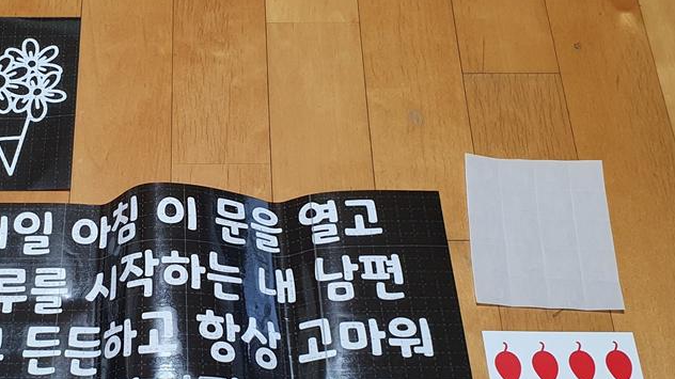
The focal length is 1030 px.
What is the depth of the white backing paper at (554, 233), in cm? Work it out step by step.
Edge pixels: (468, 230), (612, 230)
Real span ≈ 10.2 cm
Span in the image = 612 − 468 = 144 px
Depth = focal length × real span / span in the image = 1030 × 10.2 / 144 = 73.0 cm
